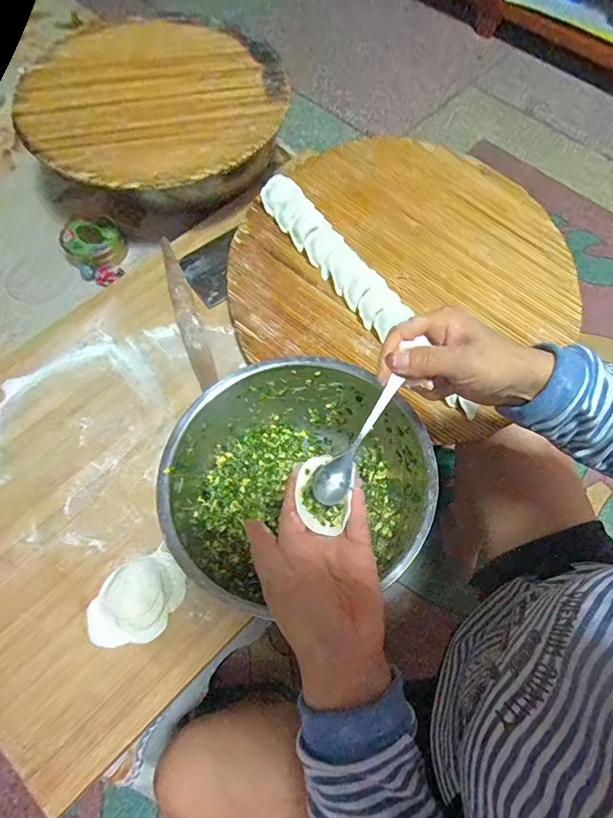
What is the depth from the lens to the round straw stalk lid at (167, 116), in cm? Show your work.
Edge pixels: (12, 100), (290, 100)
Real span across the line of sight ≈ 36.7 cm
Span in the image = 290 - 12 = 278 px
Focal length ≈ 430 px
Depth = focal length × real span / span in the image = 430 × 36.7 / 278 = 56.8 cm
